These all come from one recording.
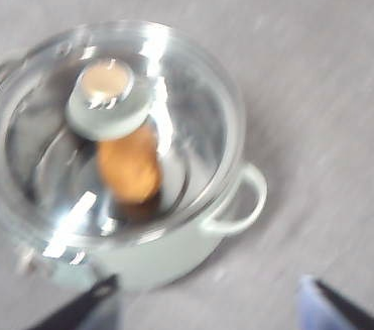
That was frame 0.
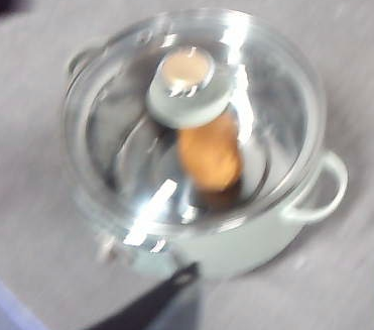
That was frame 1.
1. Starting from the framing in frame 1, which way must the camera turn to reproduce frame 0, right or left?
Right
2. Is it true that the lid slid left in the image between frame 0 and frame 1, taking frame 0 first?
No
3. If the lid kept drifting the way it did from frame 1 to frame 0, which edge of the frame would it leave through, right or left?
Left
